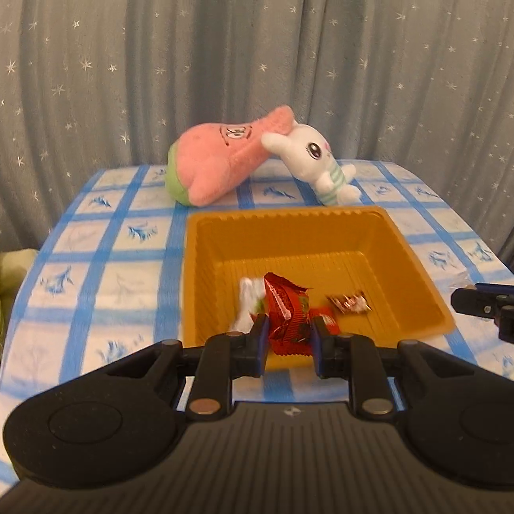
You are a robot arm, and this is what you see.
1. Would a 0.0083 m slot accommodate the red snack packet at pixel (287,300) widthwise? (yes/no)
no
2. How far is the white rabbit plush at pixel (304,152) located from the red snack packet at pixel (287,300)?
0.337 m
